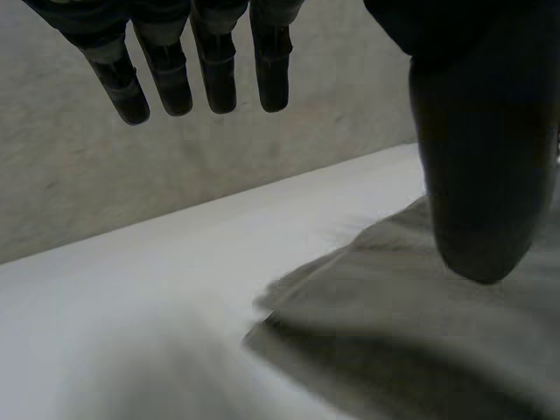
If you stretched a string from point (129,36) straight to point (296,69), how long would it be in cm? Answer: 34.4 centimetres.
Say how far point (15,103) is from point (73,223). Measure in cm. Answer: 19.6 centimetres.
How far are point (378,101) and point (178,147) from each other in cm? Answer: 55.3 centimetres.
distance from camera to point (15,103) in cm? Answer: 50.2 centimetres.
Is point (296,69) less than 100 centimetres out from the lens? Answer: Yes.
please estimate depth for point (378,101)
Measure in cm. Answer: 91.3 centimetres.
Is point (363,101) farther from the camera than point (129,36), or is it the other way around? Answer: Point (363,101).
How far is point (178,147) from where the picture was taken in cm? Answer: 64.5 centimetres.
